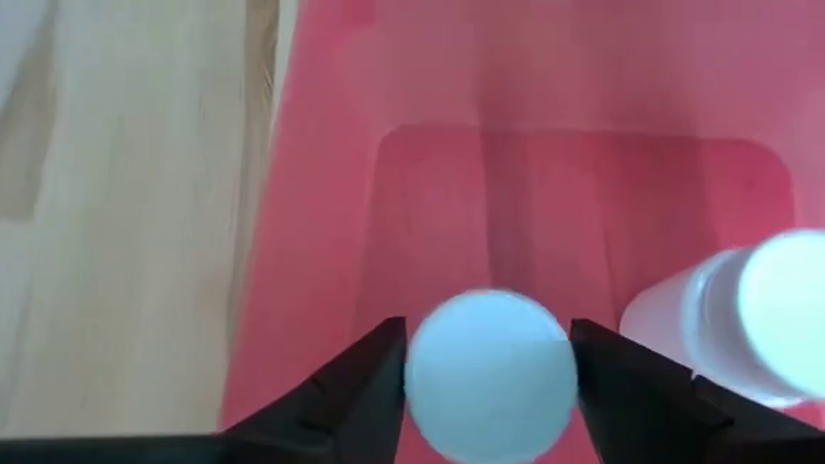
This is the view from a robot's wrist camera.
In gripper coordinates, how is the white-capped pill bottle offset from the fingertips, in cm? Use a full sentence.
Answer: Along the gripper's own axes, the white-capped pill bottle is offset from the fingertips by 0.3 cm left, 0.1 cm down and 1.5 cm back.
The round white cap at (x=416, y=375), left or right of the fingertips, and how much, in cm? Use a full sentence.
Answer: With respect to the gripper tips, the lateral displacement of the round white cap is 1.8 cm left.
Depth reading at the round white cap, in cm? Use a full sentence.
Answer: Relative to the camera, the round white cap sits at a depth of 9.5 cm.
